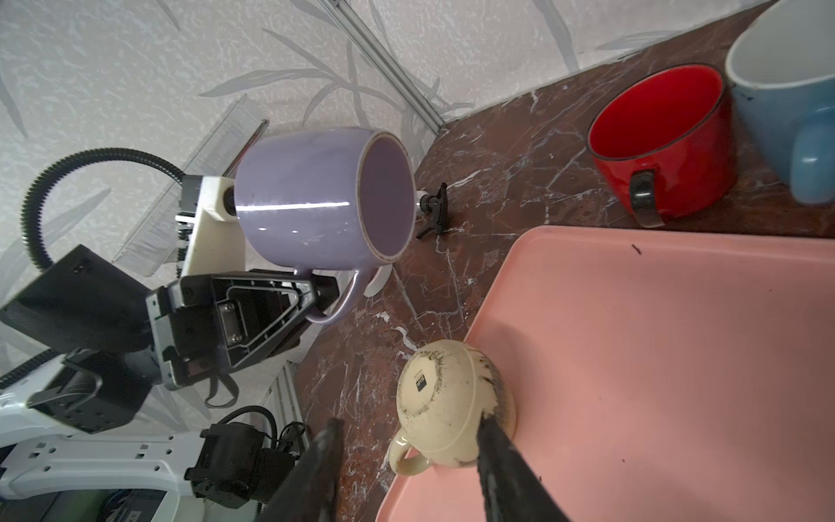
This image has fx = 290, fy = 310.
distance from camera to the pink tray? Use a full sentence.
The pink tray appears at a camera distance of 219 mm.
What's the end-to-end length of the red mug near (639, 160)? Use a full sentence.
The longest side of the red mug near (639, 160) is approximately 114 mm.
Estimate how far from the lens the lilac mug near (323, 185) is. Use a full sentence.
By my estimate, the lilac mug near (323, 185) is 154 mm from the camera.
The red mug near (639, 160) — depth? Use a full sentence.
The depth at the red mug near (639, 160) is 220 mm.
